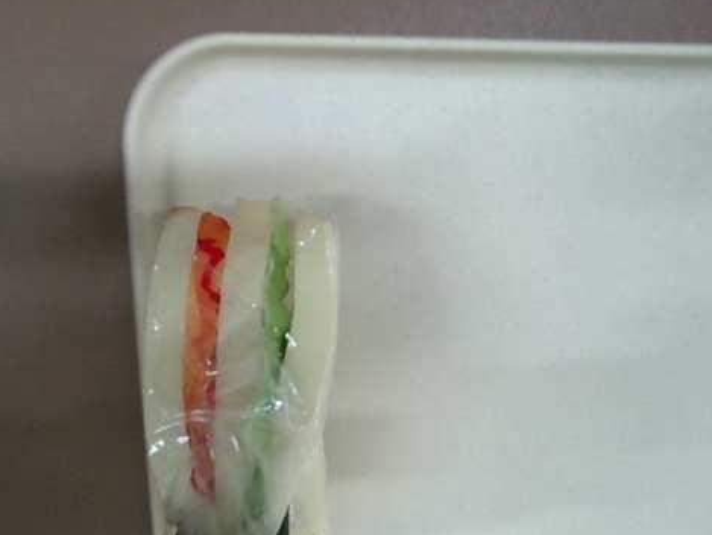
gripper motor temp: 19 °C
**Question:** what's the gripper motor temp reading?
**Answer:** 19 °C

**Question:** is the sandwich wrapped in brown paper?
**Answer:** No, it's in clear plastic wrap.

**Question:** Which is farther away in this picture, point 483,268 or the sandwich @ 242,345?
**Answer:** point 483,268

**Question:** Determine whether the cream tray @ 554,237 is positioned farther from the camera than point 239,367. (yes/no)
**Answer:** yes

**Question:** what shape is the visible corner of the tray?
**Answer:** rounded

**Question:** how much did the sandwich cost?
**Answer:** can't tell from a photo

